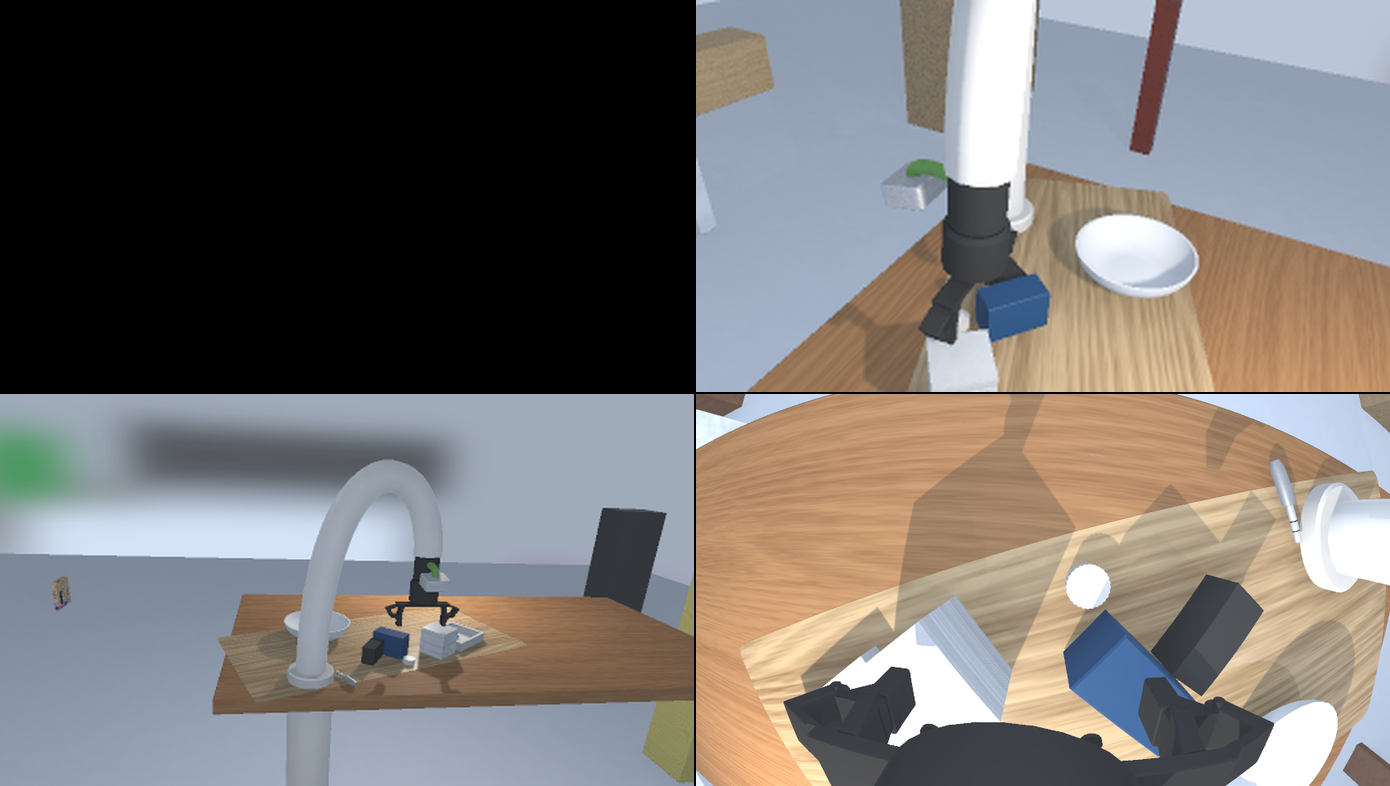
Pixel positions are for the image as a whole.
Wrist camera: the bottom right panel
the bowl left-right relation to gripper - right
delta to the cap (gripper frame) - right 1.2 in, then up 1.2 in, then forward 2.5 in
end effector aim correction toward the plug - right 7.0 in, then up 3.8 in
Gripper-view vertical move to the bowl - down
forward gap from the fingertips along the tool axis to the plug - 2.7 in
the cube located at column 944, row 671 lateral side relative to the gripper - left
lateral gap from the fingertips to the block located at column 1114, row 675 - right 1.6 in
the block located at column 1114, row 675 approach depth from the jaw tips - 0.9 in
